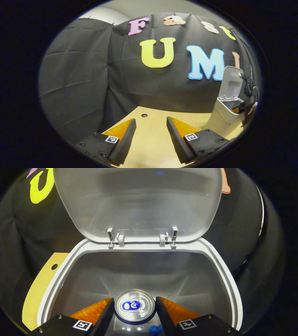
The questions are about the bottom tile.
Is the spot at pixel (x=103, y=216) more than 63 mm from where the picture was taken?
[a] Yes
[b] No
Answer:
[a]
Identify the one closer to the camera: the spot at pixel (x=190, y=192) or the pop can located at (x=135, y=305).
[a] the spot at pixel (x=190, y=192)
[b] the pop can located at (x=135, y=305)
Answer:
[a]
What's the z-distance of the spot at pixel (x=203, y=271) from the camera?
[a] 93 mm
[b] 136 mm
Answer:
[b]
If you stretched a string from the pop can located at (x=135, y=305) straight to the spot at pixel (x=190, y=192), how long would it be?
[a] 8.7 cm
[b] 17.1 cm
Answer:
[b]
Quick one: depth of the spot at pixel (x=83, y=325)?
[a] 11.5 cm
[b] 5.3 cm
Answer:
[b]
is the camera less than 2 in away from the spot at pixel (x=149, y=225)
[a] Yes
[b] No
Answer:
[b]
